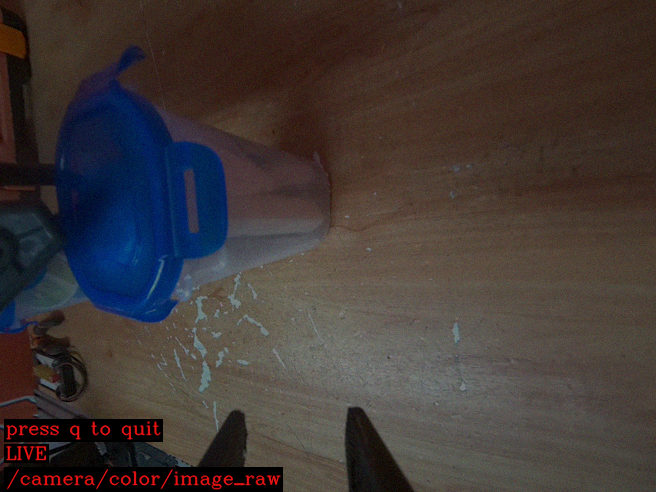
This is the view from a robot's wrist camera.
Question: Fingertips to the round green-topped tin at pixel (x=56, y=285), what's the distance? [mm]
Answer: 243 millimeters

